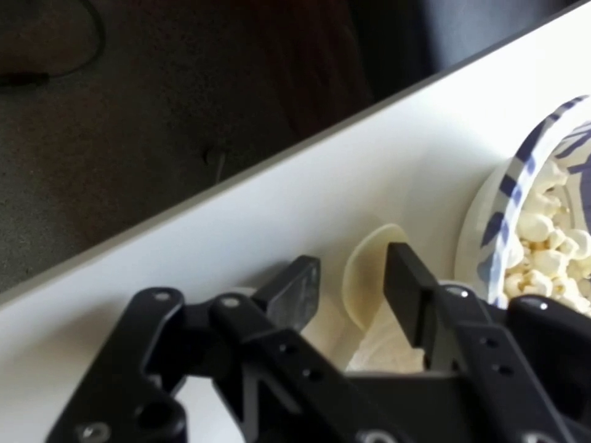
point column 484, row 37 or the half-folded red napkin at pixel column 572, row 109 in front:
Half-folded red napkin not found.
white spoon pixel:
column 365, row 279
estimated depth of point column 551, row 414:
3.0 inches.
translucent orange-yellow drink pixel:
No translucent orange-yellow drink in this image.
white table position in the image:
column 69, row 307
